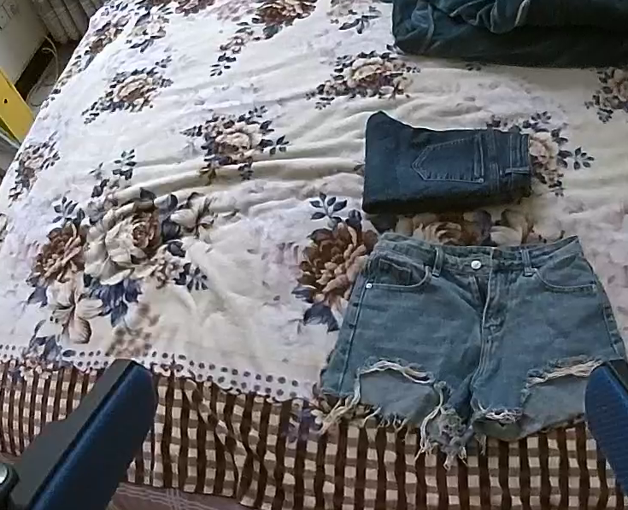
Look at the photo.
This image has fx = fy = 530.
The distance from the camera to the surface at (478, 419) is 0.641 m.
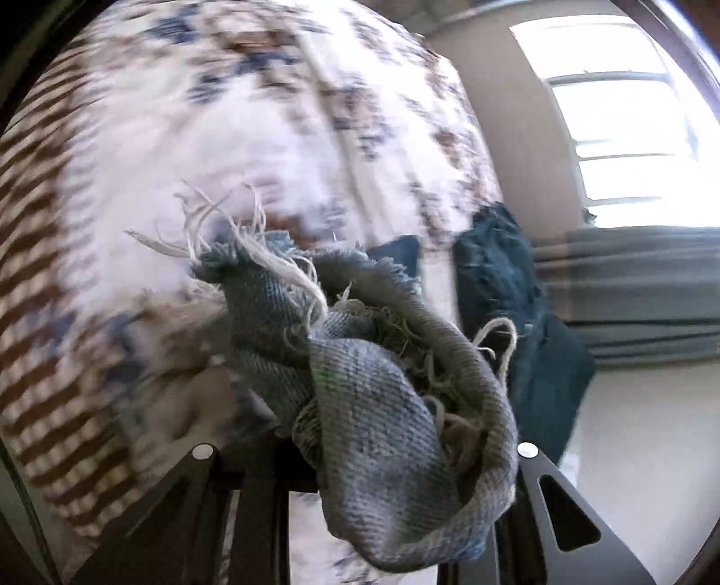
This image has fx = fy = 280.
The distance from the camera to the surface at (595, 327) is 1.064 m.
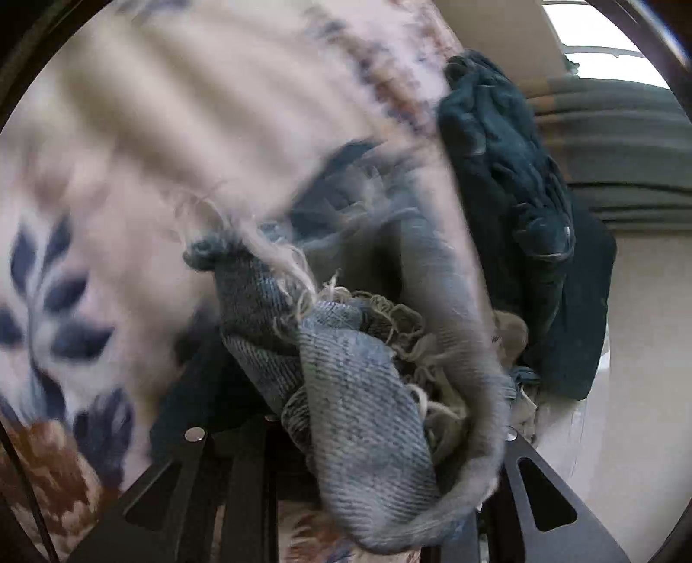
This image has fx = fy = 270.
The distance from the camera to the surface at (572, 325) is 0.608 m.
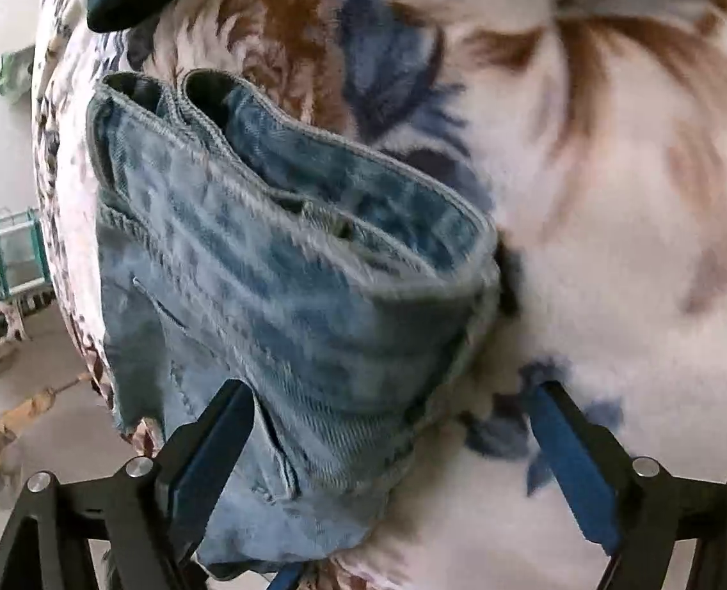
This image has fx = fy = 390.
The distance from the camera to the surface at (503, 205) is 0.113 m.
